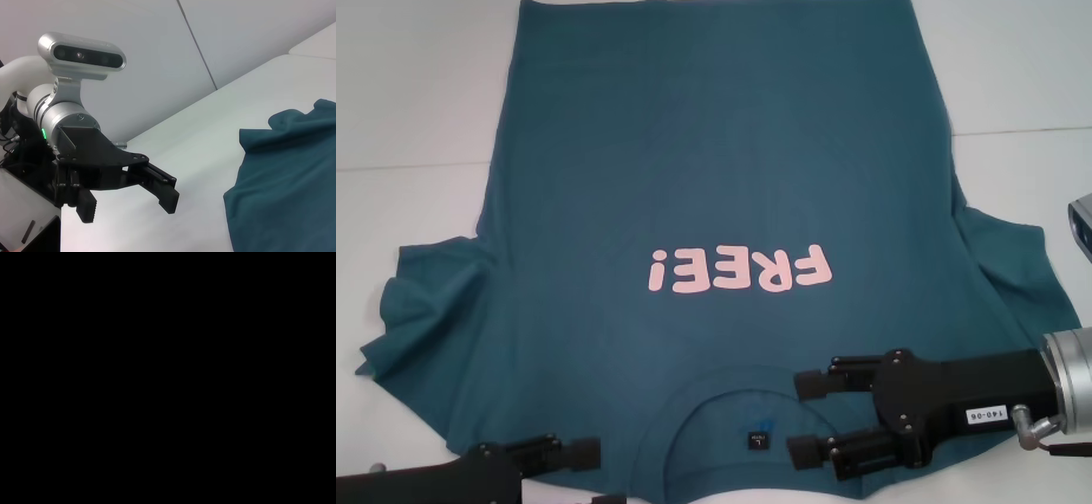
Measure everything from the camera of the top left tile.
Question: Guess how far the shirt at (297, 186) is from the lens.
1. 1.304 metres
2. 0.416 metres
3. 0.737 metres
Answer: 2.

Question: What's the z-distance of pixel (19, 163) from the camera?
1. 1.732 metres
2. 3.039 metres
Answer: 1.

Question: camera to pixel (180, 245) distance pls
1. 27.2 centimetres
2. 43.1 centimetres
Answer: 2.

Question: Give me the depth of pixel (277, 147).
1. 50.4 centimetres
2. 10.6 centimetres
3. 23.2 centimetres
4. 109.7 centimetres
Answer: 1.

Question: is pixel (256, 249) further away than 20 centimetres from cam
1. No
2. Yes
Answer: 2.

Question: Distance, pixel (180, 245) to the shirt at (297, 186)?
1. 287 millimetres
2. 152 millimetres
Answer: 2.

